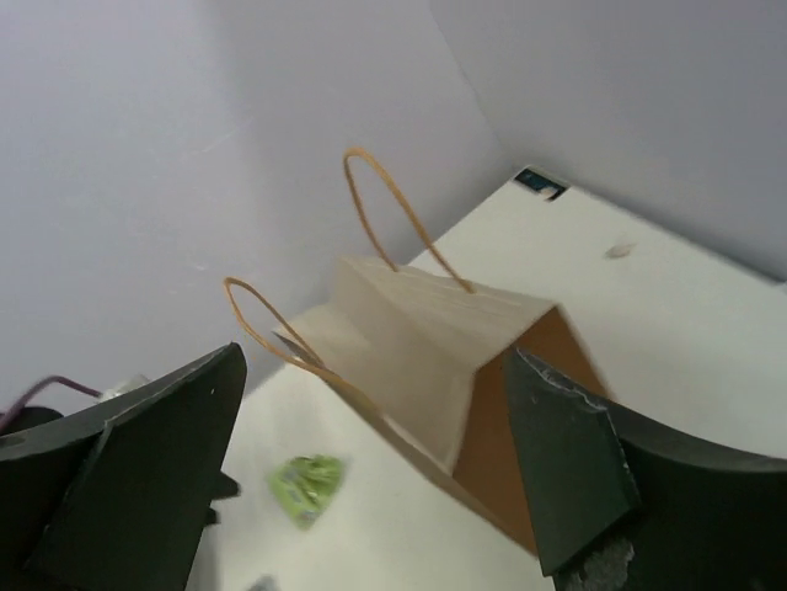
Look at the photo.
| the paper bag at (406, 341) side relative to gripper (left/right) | right |
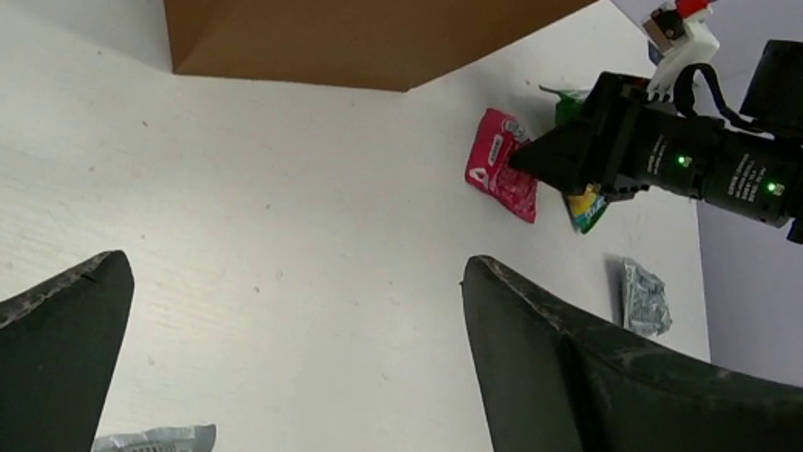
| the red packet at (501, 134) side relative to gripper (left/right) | right |
